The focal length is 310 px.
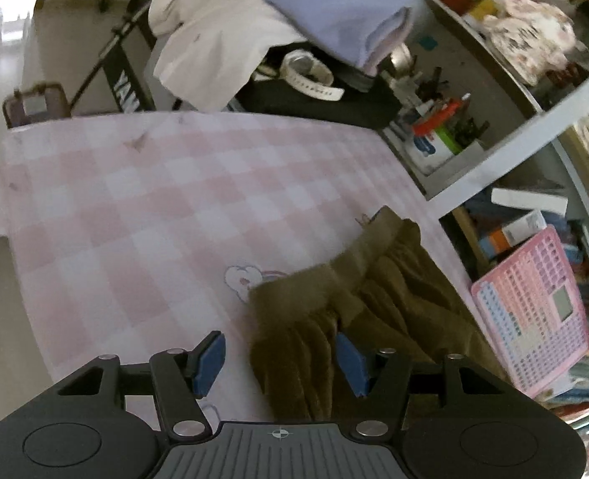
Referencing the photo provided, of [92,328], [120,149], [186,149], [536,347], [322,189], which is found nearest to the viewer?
[92,328]

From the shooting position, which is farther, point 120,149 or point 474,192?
point 474,192

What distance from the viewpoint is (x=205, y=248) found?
0.203m

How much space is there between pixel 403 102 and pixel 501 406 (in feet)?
2.342

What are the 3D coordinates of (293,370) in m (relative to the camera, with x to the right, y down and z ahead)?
(0.000, 0.078, 0.176)

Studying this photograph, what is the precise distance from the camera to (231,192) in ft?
0.804

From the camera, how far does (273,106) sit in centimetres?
35.7

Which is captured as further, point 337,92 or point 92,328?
point 337,92

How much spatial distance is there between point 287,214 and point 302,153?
106 millimetres

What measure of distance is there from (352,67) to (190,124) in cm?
30.1

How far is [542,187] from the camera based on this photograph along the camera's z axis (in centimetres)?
42.8

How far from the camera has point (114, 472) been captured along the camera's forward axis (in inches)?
1.48

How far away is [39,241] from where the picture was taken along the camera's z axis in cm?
13.1

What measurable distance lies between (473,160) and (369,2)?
35.6 cm

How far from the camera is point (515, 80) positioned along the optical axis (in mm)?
423

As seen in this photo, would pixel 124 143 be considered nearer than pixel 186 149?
Yes

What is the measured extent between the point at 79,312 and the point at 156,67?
0.416 metres

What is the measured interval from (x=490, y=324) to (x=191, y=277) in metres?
0.525

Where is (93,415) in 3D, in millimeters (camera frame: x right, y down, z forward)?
(-47, 40, 53)

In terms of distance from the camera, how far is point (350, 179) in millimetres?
385

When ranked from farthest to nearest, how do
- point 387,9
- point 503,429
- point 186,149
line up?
point 387,9 → point 186,149 → point 503,429

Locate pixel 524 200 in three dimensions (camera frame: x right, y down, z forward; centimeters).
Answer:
(39.8, -7.5, 42.9)

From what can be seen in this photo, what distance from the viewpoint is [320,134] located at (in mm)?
399
